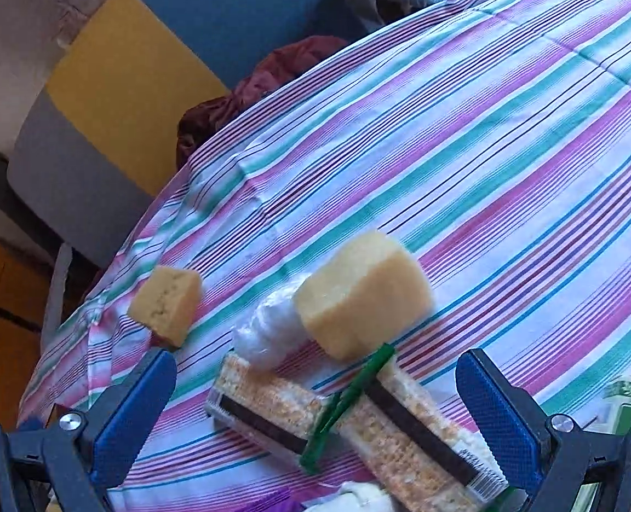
What's the range from the camera to the spot at pixel [365, 285]?
(A) 15.4 centimetres
(B) 10.4 centimetres
Answer: A
Am I right that the spot at pixel [122, 53] is closer to the camera than the spot at pixel [488, 104], or not?
(A) Yes
(B) No
Answer: B
From this vantage point, how far off is the spot at pixel [105, 133]?
(A) 151.8 centimetres
(B) 314.8 centimetres
(C) 73.2 centimetres
Answer: C
The spot at pixel [542, 141] — depth?
(A) 9.7 centimetres
(B) 5.1 centimetres
(C) 2.7 centimetres
(D) 18.5 centimetres
Answer: D
how much farther is the spot at pixel [93, 277] compared to the spot at pixel [316, 46]
(A) 43.2 centimetres
(B) 27.4 centimetres
Answer: A
Judging from the image, how far is the spot at pixel [105, 133] from the spot at pixel [542, 141]?
(A) 93.7 centimetres
(B) 265.4 centimetres
(C) 157.7 centimetres
Answer: A
